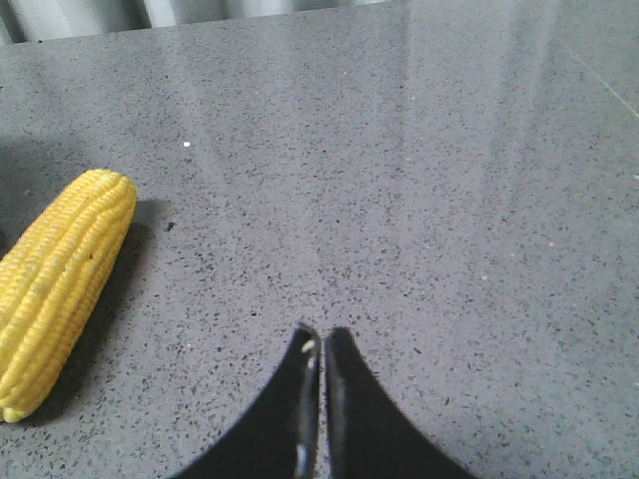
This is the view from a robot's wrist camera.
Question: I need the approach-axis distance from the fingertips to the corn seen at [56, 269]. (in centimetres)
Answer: 13 centimetres

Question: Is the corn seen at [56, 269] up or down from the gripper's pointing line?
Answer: down

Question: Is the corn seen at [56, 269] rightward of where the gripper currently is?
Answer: no

